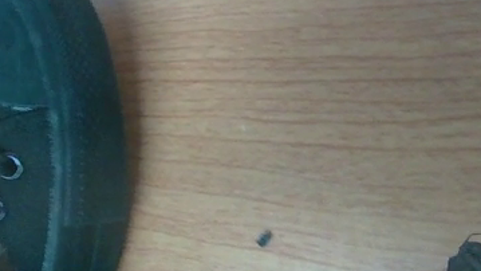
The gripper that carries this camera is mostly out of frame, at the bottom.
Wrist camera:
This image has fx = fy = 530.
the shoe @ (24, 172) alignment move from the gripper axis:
69mm left, 32mm down
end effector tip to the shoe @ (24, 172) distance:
106mm
